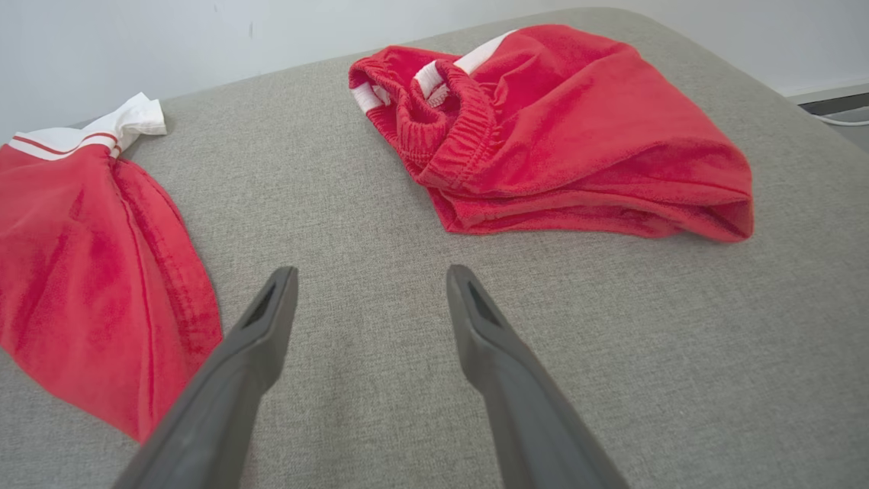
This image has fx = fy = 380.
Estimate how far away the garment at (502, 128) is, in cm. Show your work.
Actual span ≈ 17.0 cm
Opposite edges: (374, 124), (725, 135)
Span in the image = √((725 - 374)² + (135 - 124)²) = 351 px
Distance = focal length · actual span / span in the image = 380 · 17.0 / 351 = 18.4 cm
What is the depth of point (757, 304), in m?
0.15
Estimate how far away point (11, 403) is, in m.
0.17
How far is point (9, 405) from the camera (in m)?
0.17
